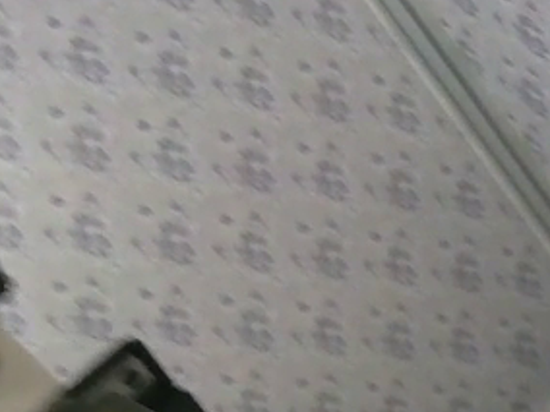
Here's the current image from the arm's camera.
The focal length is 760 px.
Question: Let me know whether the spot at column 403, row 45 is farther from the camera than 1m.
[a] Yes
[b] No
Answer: [b] No

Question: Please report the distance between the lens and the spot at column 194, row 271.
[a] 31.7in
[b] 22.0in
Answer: [a] 31.7in

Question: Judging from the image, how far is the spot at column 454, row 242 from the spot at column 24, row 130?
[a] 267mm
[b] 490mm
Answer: [b] 490mm

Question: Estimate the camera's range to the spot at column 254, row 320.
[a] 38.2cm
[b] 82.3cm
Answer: [b] 82.3cm

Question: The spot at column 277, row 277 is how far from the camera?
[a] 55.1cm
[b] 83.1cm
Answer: [b] 83.1cm

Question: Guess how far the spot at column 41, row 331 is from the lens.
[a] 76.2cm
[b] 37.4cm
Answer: [a] 76.2cm

